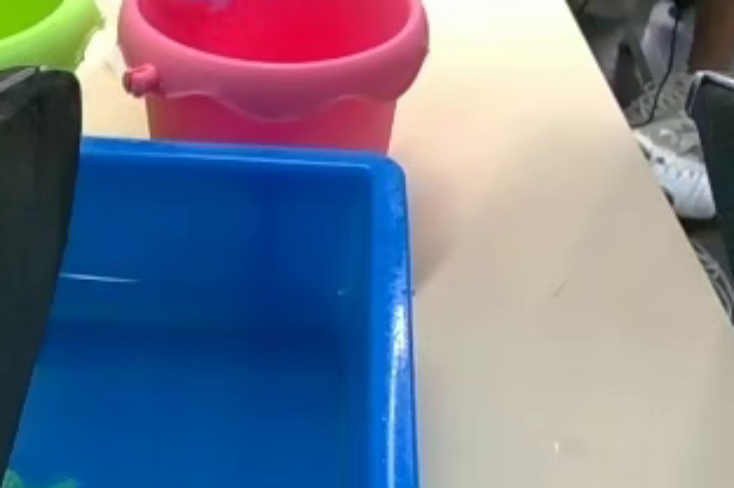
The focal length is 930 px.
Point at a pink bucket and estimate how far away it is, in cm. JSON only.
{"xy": [320, 19], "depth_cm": 36.8}
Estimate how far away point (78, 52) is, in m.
0.325
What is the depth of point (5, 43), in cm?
30.2
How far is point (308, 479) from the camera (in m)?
0.258
